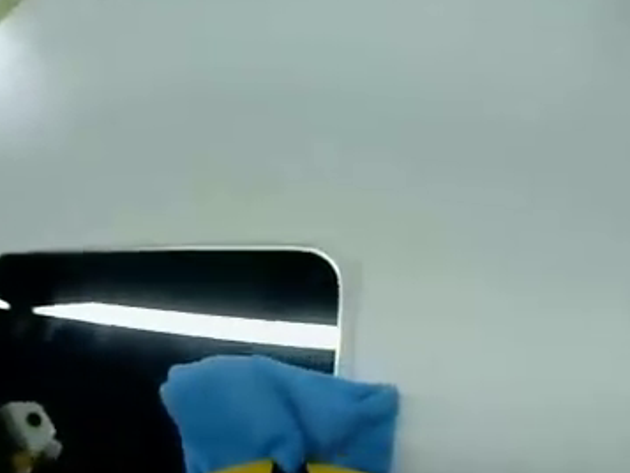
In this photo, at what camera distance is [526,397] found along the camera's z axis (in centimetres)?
12.1

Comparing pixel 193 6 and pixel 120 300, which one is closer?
pixel 120 300

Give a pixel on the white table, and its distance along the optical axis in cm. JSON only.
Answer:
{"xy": [533, 184], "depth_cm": 16.2}

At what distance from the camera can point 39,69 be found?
301mm

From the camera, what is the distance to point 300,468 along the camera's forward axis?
94 mm

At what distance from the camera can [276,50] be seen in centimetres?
22.6

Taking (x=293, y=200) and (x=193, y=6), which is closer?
(x=293, y=200)

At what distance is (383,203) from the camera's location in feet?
0.54

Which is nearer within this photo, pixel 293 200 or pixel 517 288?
pixel 517 288

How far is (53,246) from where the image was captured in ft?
0.59

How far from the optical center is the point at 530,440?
0.11 m

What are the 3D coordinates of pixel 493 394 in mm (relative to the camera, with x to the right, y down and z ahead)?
(71, 58, 124)

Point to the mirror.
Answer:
[110, 376]

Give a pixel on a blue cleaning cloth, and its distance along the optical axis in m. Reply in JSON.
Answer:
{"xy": [283, 413], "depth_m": 0.107}

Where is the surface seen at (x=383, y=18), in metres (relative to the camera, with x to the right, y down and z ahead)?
(0.053, -0.158, 0.233)

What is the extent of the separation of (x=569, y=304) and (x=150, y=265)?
191 millimetres

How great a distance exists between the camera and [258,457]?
0.10 metres

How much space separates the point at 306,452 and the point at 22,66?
1.689 feet

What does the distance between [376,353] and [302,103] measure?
13.8cm

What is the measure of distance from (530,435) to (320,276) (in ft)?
0.36
